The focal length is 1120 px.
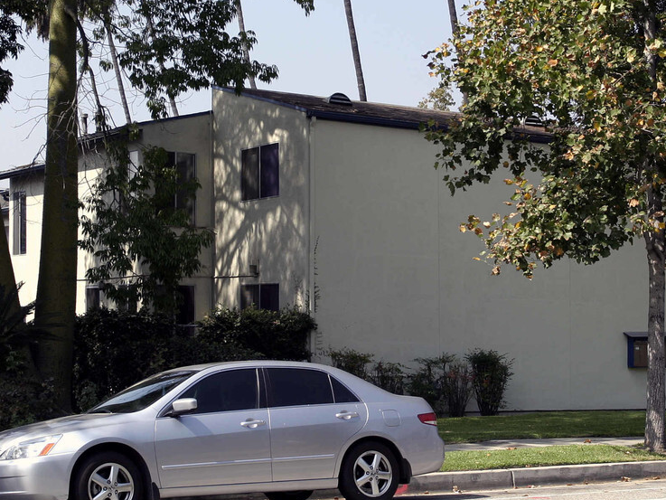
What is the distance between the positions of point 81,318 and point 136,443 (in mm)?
11770

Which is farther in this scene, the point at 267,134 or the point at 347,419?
the point at 267,134

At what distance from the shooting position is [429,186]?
24.6m

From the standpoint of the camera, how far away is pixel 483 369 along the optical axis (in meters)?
24.5

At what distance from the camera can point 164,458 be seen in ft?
34.6

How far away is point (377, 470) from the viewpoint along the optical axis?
11472mm

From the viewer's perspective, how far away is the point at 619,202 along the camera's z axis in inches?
617

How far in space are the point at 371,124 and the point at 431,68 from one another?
23.9 feet

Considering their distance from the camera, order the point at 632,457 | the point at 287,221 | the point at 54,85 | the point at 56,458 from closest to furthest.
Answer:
1. the point at 56,458
2. the point at 632,457
3. the point at 54,85
4. the point at 287,221

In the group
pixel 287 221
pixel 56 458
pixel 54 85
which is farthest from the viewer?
pixel 287 221

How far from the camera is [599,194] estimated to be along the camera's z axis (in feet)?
50.5

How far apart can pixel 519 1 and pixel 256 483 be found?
27.5 feet

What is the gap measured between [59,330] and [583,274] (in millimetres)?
12891

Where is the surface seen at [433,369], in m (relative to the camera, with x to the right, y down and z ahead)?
(2.18, 2.59, 24.28)

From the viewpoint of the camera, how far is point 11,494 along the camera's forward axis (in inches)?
399

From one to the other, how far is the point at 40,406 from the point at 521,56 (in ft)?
28.2

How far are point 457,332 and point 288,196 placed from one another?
4.85 meters

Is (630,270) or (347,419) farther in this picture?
(630,270)

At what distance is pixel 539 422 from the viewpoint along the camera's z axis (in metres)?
21.1

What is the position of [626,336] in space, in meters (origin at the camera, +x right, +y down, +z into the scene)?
(7.07, 2.08, 26.85)

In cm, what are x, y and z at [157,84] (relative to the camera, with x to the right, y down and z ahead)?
(-312, -294, 1980)

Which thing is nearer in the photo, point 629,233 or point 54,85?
point 629,233

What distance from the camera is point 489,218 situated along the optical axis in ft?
82.9
